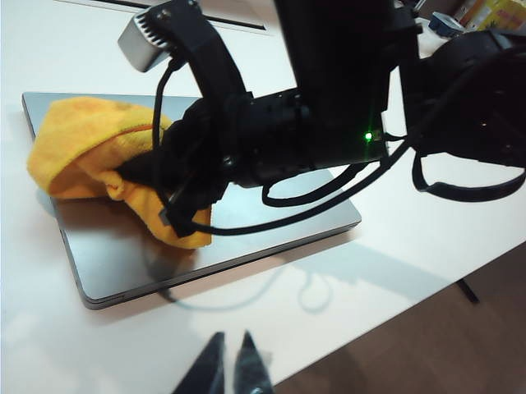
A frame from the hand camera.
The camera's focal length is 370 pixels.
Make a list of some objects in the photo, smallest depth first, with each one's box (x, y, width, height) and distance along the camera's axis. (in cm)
- silver laptop: [22, 93, 339, 216], 29.8 cm
- blue plastic container: [429, 11, 35, 26], 101.6 cm

